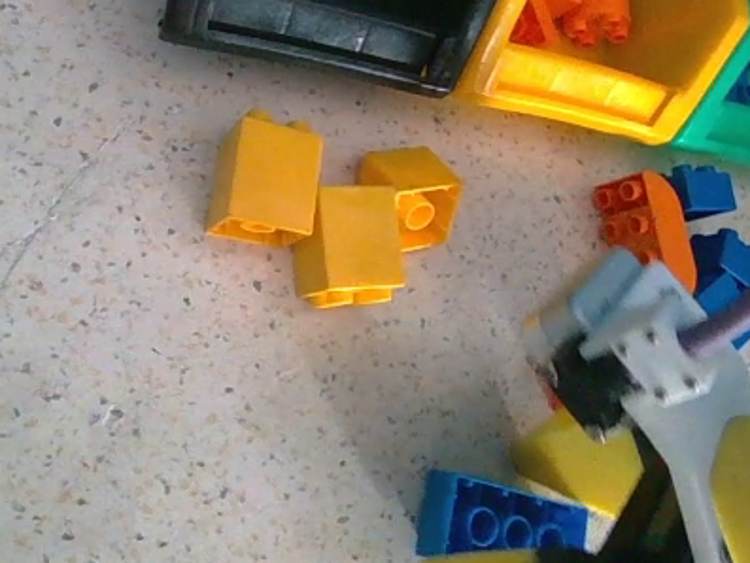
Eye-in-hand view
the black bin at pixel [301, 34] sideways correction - 2 cm to the left
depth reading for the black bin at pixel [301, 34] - 28 cm
